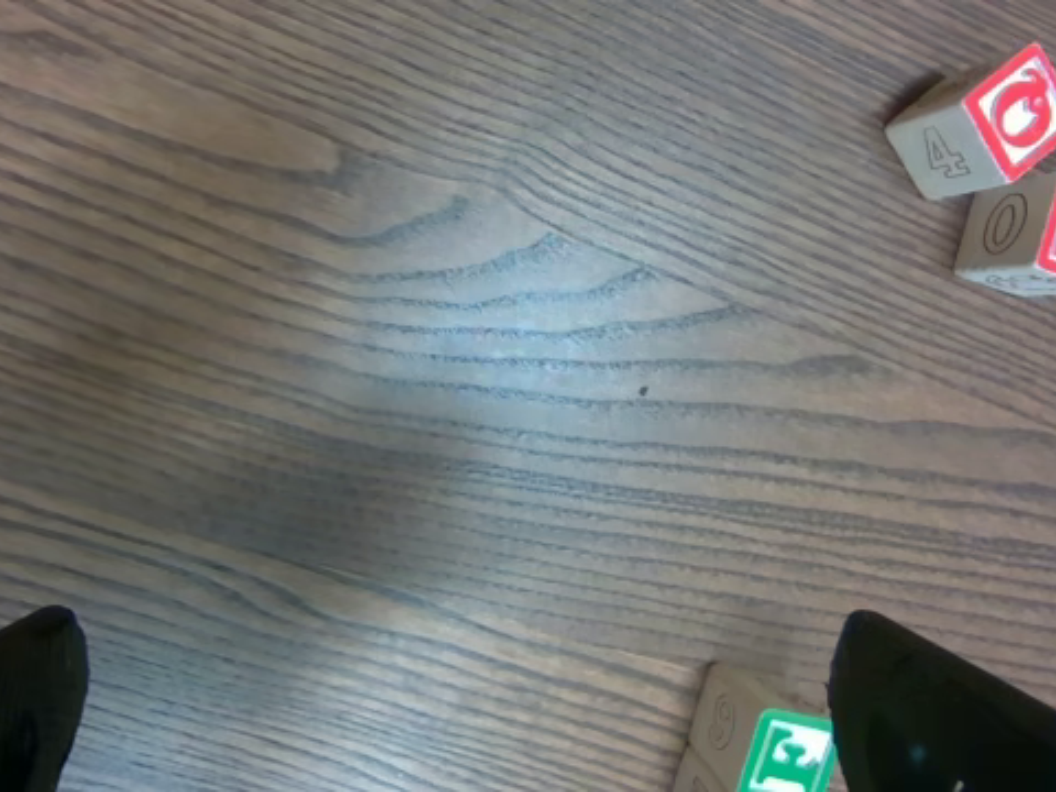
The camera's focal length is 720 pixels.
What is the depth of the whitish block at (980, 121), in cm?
21.3
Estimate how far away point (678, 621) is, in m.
0.239
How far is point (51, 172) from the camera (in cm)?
19.5
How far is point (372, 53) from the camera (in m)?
0.205
